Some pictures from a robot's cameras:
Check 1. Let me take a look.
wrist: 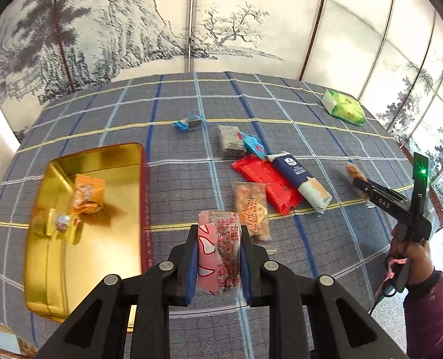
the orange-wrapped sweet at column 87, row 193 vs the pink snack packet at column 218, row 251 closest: the pink snack packet
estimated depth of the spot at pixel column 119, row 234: 21 cm
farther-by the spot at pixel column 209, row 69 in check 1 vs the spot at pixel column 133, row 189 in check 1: 39 cm
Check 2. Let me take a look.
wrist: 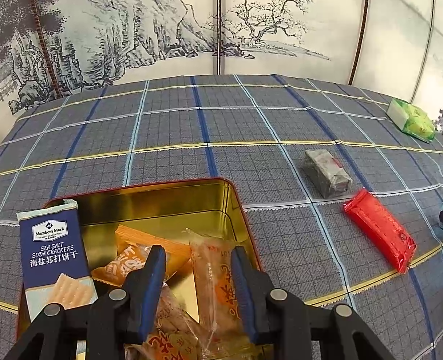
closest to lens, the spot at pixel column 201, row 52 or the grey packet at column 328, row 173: the grey packet at column 328, row 173
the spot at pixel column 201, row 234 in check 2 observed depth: 21 cm
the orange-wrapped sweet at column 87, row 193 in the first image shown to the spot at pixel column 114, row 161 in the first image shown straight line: 8 cm
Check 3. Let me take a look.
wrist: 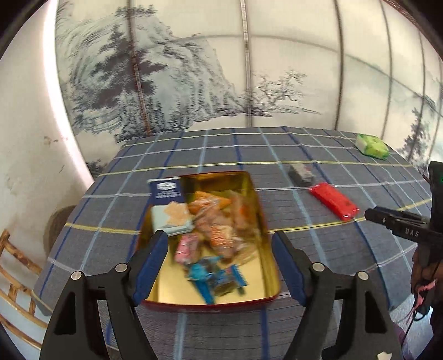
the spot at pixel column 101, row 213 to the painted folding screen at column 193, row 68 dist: 65 cm
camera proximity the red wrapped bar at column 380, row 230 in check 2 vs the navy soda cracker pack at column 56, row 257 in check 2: the navy soda cracker pack
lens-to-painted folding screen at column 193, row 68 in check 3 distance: 62 cm
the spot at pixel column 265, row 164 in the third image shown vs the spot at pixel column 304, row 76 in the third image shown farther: the spot at pixel column 304, row 76 in the third image shown
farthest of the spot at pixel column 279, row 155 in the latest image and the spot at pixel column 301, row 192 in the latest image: the spot at pixel column 279, row 155 in the latest image
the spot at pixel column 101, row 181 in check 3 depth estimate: 43 cm
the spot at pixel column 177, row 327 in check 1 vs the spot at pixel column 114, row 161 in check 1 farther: the spot at pixel column 114, row 161 in check 1
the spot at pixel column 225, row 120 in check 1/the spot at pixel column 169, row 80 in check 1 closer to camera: the spot at pixel column 225, row 120 in check 1
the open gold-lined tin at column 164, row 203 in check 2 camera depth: 20 cm
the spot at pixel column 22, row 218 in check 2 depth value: 12 cm
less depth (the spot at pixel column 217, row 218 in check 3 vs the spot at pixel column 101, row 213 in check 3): the spot at pixel column 217, row 218 in check 3
